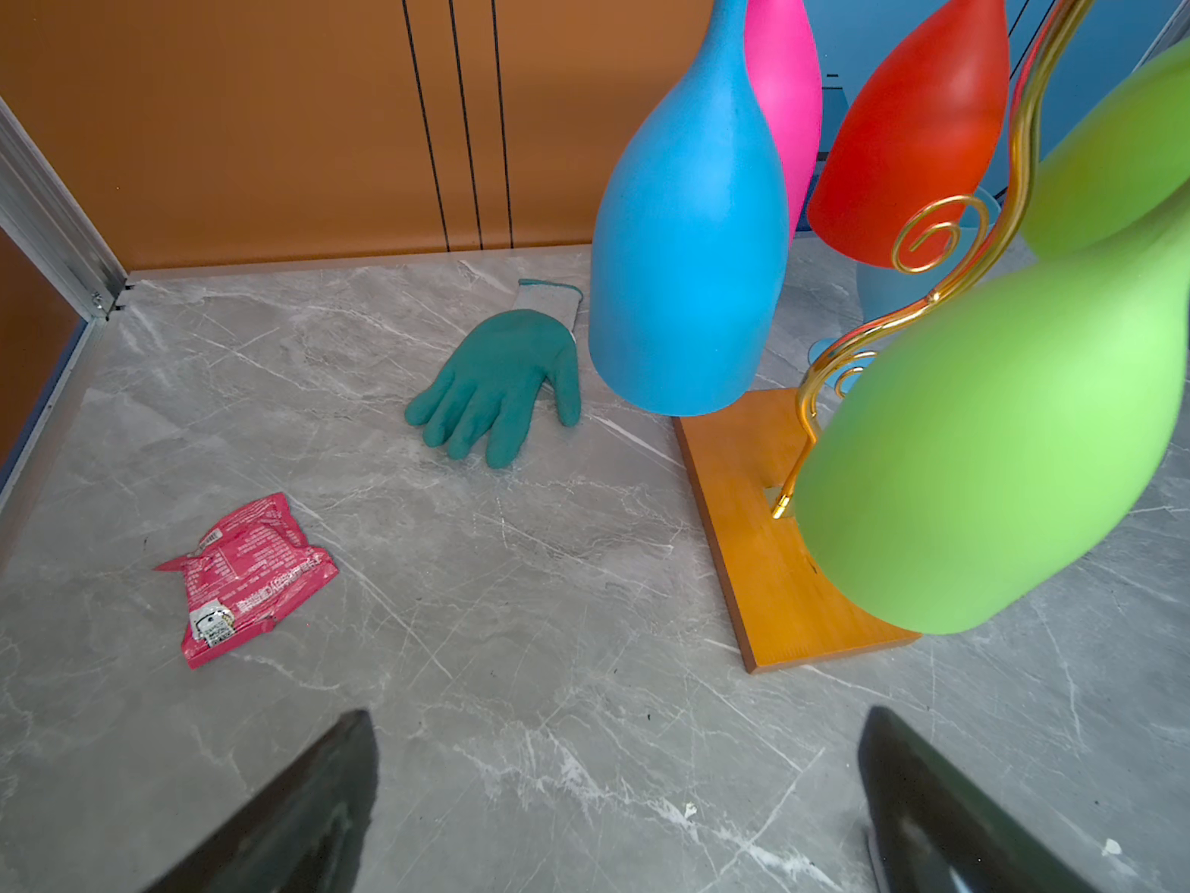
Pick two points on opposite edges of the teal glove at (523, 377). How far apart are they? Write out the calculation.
True size ≈ 15.1 cm
Opposite edges: (441, 445), (572, 337)
Apparent size = sqrt((572 - 441)^2 + (445 - 337)^2) = 170 px
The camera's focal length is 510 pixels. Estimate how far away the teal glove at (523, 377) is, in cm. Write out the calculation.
Distance from the camera = focal length * true size / apparent size = 510 * 15.1 / 170 = 45.3 cm
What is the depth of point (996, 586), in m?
0.150
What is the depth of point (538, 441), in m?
0.424
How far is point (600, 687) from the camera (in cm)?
32.1
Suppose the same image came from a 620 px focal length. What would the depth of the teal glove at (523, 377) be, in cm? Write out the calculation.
Distance from the camera = focal length * true size / apparent size = 620 * 15.1 / 170 = 55.1 cm
